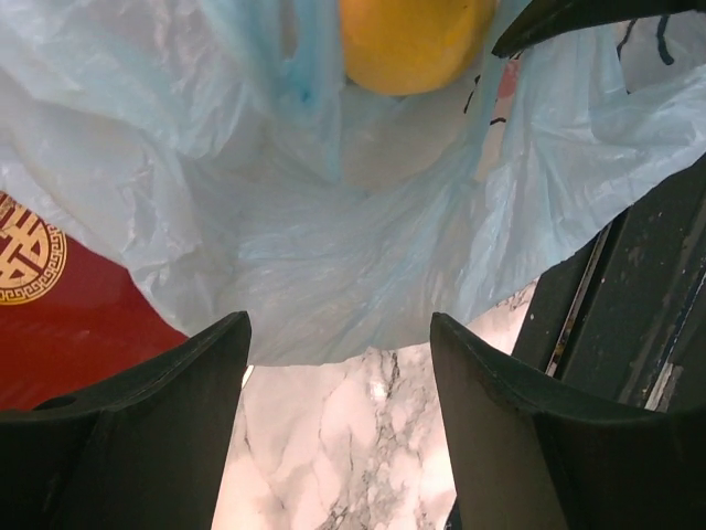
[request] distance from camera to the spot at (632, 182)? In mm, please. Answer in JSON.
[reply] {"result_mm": 142}
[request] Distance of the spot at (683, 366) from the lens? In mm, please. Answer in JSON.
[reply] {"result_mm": 276}
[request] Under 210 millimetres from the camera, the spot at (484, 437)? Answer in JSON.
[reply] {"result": true}
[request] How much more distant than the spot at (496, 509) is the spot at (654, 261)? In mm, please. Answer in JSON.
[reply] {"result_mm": 180}
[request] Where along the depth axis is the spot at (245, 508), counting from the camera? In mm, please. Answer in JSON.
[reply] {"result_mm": 280}
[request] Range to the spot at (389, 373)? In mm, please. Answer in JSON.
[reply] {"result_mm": 266}
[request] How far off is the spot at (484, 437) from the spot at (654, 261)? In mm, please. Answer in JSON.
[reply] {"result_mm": 237}
